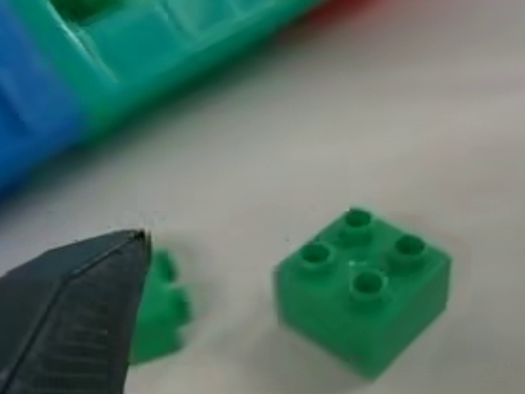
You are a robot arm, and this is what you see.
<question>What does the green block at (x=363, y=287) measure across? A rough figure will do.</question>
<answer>4 cm</answer>
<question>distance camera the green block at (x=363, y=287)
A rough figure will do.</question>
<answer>18 cm</answer>
